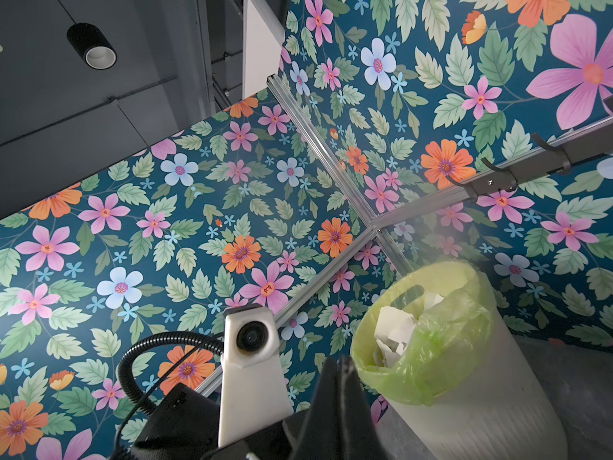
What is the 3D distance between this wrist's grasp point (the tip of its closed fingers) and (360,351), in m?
0.436

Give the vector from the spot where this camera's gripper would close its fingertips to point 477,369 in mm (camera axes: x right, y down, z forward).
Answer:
(219, 126, 232)

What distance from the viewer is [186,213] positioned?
721mm

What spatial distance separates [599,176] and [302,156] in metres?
0.688

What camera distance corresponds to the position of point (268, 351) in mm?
192

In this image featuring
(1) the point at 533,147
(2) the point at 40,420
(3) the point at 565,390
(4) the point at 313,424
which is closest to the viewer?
(4) the point at 313,424

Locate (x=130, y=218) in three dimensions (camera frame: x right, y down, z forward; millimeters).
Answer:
(-431, -28, 685)

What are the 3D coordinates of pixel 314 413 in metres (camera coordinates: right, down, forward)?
(0.003, 0.047, 0.071)

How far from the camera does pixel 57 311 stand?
617 mm

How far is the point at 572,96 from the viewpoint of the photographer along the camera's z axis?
0.297m

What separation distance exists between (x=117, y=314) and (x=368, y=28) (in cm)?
78.8

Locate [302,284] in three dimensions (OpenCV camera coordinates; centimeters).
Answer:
(-0.7, 14.9, 77.0)

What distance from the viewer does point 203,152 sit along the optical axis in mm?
759

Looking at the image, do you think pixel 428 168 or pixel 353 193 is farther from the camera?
pixel 353 193

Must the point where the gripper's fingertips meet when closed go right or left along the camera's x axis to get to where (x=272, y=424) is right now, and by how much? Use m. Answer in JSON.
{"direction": "left", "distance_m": 0.032}

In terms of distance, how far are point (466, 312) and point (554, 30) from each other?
345 mm

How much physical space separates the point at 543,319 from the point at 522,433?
30.3 centimetres

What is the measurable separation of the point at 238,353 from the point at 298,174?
686mm

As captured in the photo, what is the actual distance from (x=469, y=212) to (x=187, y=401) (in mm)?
576

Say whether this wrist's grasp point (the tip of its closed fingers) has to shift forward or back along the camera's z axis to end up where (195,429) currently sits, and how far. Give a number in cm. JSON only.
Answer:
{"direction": "forward", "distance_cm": 13.7}

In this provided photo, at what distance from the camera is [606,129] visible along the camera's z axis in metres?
0.267

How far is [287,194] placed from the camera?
2.645 feet

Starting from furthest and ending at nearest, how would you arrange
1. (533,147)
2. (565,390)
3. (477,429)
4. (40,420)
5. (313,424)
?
(40,420)
(565,390)
(533,147)
(477,429)
(313,424)

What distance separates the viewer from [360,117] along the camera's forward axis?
0.624 m

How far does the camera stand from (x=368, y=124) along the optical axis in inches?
24.31

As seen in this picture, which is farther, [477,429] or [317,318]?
[317,318]

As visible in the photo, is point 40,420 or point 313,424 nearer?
point 313,424
